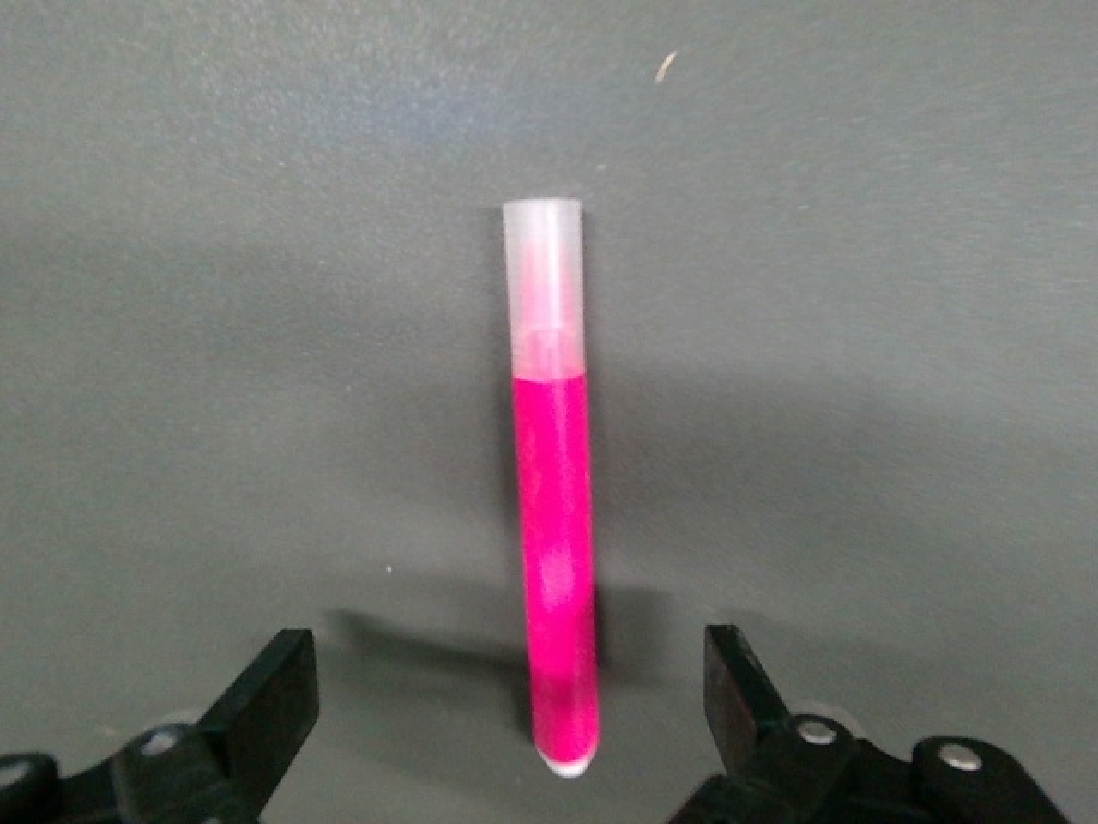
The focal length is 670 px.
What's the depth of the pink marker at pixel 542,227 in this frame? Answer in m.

0.14 metres.

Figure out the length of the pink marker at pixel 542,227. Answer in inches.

5 inches.

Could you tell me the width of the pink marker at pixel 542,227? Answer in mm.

15 millimetres.

